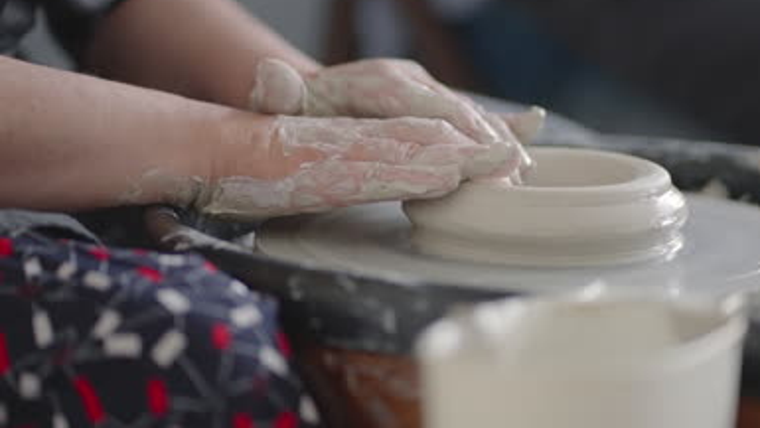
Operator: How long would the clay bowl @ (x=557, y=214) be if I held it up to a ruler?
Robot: 14.0 centimeters or so.
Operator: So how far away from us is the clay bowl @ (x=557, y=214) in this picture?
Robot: 105.1 centimeters or so.
